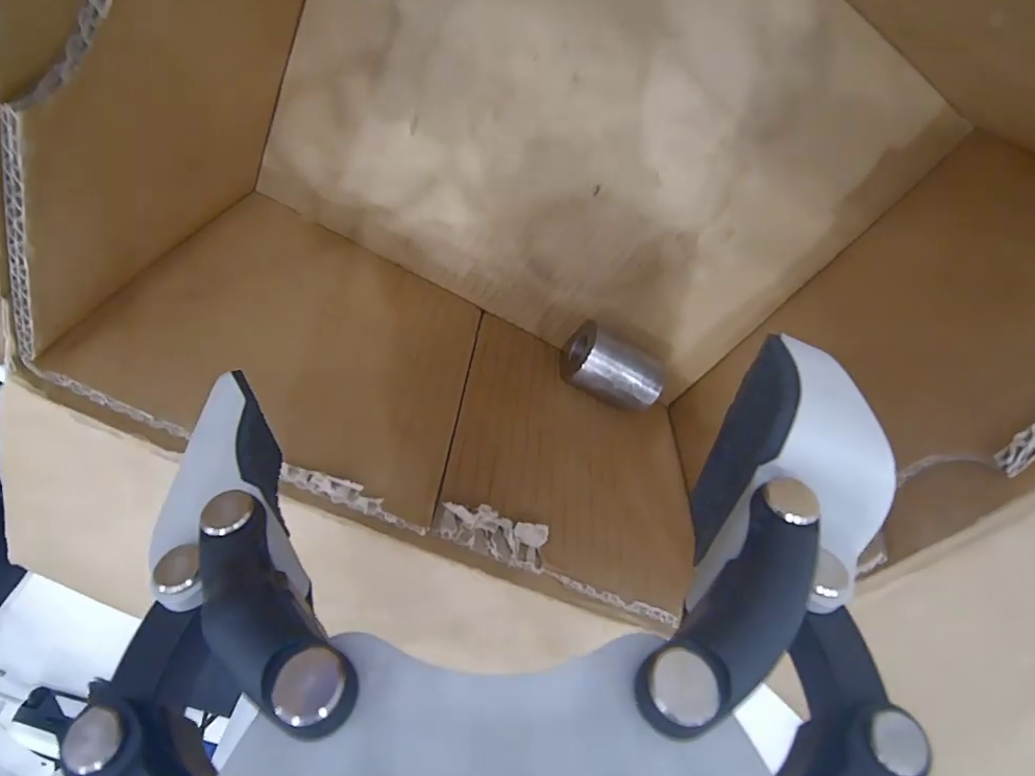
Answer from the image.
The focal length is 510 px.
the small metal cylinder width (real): 3.6 centimetres
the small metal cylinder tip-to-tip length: 6.2 centimetres
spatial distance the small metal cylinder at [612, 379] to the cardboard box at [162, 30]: 24.2 centimetres
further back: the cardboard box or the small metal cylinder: the small metal cylinder
